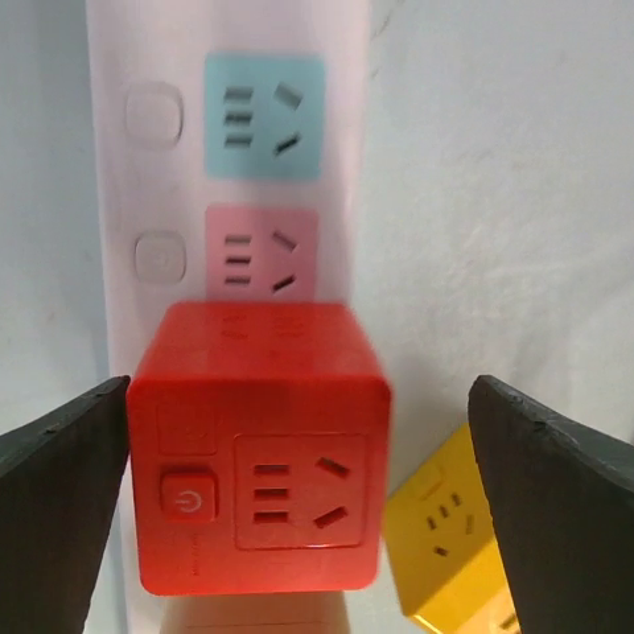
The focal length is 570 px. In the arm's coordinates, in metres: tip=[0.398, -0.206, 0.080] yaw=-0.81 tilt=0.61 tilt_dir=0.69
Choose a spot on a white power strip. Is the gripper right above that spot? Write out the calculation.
White power strip: at (126, 198)
Going straight down, the gripper lands at: (300, 390)
Offset right in the image ~ -0.049 m
Offset up in the image ~ 0.048 m
Image right, in the arm's axes = (cos(yaw), sin(yaw)) = (cos(-0.81), sin(-0.81)) = (0.689, -0.724)
Image up, in the arm's axes = (-sin(yaw), cos(yaw)) = (0.724, 0.689)
Move = offset right * image right + offset up * image up = -0.049 * (0.689, -0.724) + 0.048 * (0.724, 0.689) = (0.001, 0.069) m
Goal = tip + move = (0.398, -0.206) + (0.001, 0.069) = (0.399, -0.137) m
Length of the move = sqrt(0.001**2 + 0.069**2) = 0.069 m
Lined up (within 0.02 m)? 0.069 >= 0.02, so no
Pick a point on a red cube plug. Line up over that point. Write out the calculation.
Red cube plug: at (258, 449)
Going straight down, the gripper lands at: (300, 390)
Offset right in the image ~ -0.010 m
Offset up in the image ~ 0.000 m
Image right, in the arm's axes = (cos(yaw), sin(yaw)) = (cos(-0.81), sin(-0.81)) = (0.689, -0.724)
Image up, in the arm's axes = (-sin(yaw), cos(yaw)) = (0.724, 0.689)
Move = offset right * image right + offset up * image up = -0.010 * (0.689, -0.724) + 0.000 * (0.724, 0.689) = (-0.007, 0.007) m
Goal = tip + move = (0.398, -0.206) + (-0.007, 0.007) = (0.391, -0.199) m
Length of the move = sqrt((-0.007)**2 + 0.007**2) = 0.010 m
Lined up before the move (within 0.02 m)? 0.010 < 0.02, so yes
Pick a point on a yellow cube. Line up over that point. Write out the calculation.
Yellow cube: at (443, 542)
Going straight down, the gripper lands at: (300, 390)
Offset right in the image ~ 0.049 m
Offset up in the image ~ -0.067 m
Image right, in the arm's axes = (cos(yaw), sin(yaw)) = (cos(-0.81), sin(-0.81)) = (0.689, -0.724)
Image up, in the arm's axes = (-sin(yaw), cos(yaw)) = (0.724, 0.689)
Move = offset right * image right + offset up * image up = 0.049 * (0.689, -0.724) + (-0.067) * (0.724, 0.689) = (-0.015, -0.082) m
Goal = tip + move = (0.398, -0.206) + (-0.015, -0.082) = (0.383, -0.288) m
Length of the move = sqrt((-0.015)**2 + (-0.082)**2) = 0.083 m
Lined up before the move (within 0.02 m)? 0.083 >= 0.02, so no
